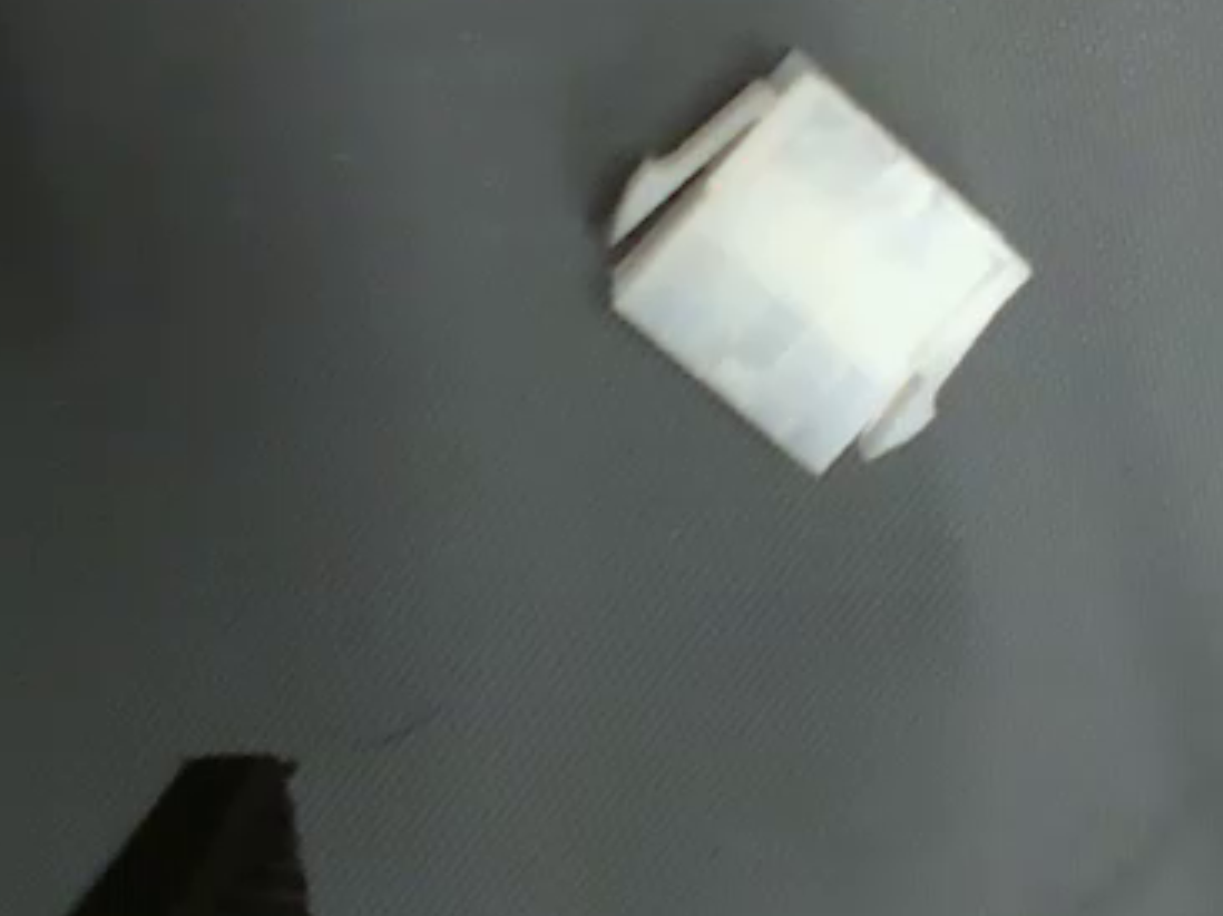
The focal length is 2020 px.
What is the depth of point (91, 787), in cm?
18.0
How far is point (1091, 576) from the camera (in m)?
0.182
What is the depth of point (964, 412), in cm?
17.7
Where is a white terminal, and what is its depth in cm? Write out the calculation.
Location: (817, 262)
Endpoints: (673, 150), (938, 389)
Apparent size = √((938 − 673)² + (389 − 150)²) = 357 px
Real size ≈ 2.9 cm
Depth = focal length × real size ÷ apparent size = 2020 × 2.9 ÷ 357 = 16.4 cm
